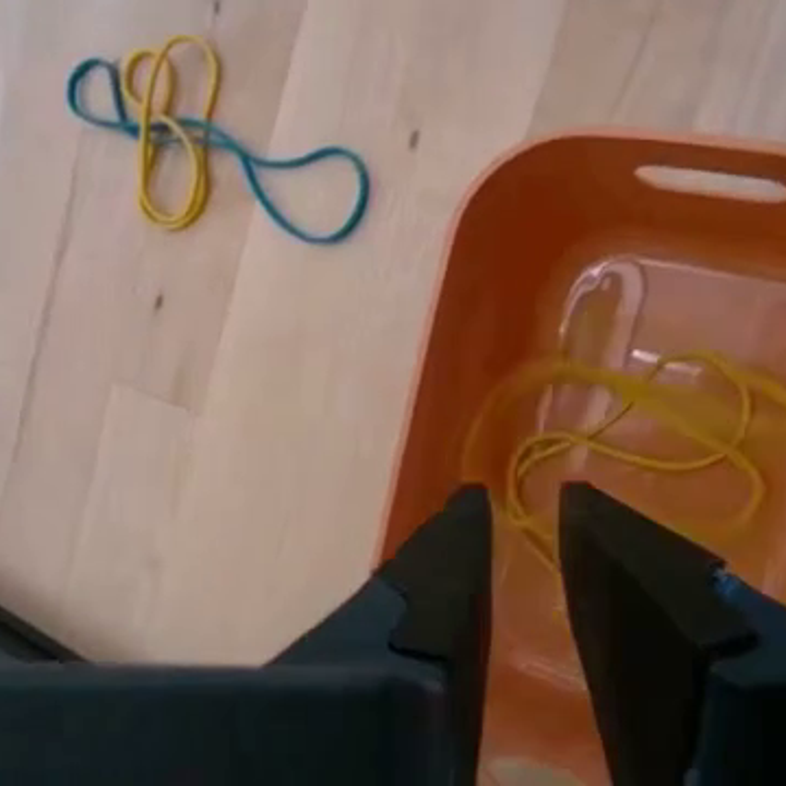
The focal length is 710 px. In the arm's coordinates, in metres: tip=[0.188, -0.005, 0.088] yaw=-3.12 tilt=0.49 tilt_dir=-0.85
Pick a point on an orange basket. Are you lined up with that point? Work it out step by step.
Orange basket: pixel (645, 247)
Going straight down, the gripper lands at: (604, 472)
Error right in the picture ≈ 0.012 m
Error up in the picture ≈ 0.064 m
Picture right, in the arm's axes = (cos(yaw), sin(yaw)) = (cos(-3.12), sin(-3.12)) = (-1.000, -0.022)
Picture up, in the arm's axes = (-sin(yaw), cos(yaw)) = (0.022, -1.000)
Move = error right · picture right + error up · picture up = 0.012 · (-1.000, -0.022) + 0.064 · (0.022, -1.000) = (-0.011, -0.064) m
New position = tip + move = (0.188, -0.005) + (-0.011, -0.064) = (0.177, -0.069) m
Length of the move = √((-0.011)² + (-0.064)²) = 0.065 m
Lined up (within 0.02 m)? 0.065 ≥ 0.02, so no
